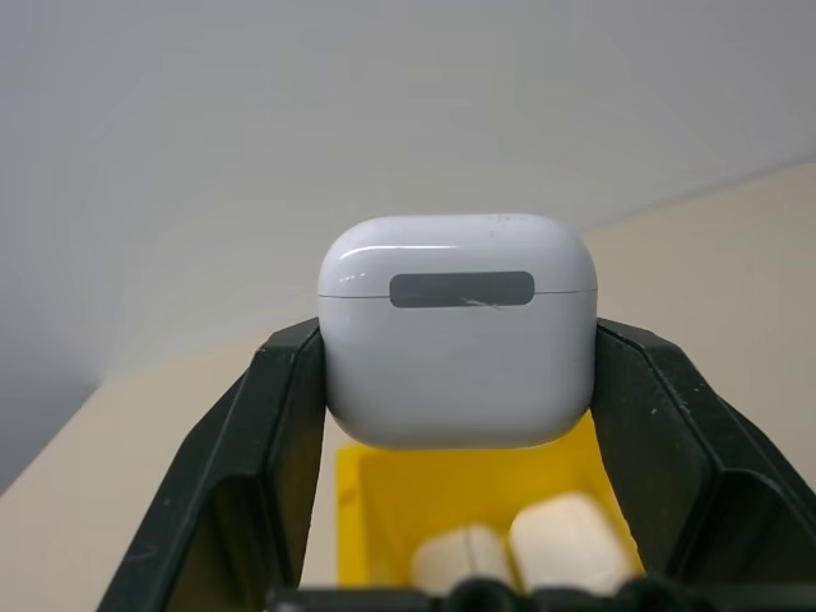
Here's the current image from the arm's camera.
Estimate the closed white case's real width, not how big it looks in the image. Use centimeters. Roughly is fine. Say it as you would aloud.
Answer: Five centimetres.
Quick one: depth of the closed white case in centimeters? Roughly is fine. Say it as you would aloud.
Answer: Nine centimetres.
